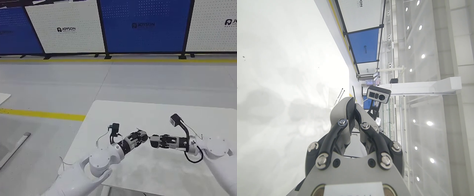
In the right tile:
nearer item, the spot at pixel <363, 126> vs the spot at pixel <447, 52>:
the spot at pixel <363, 126>
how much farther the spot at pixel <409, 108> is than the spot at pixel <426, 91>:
1.31 meters
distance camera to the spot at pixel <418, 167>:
3.79 meters
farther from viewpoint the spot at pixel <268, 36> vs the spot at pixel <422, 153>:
the spot at pixel <422, 153>
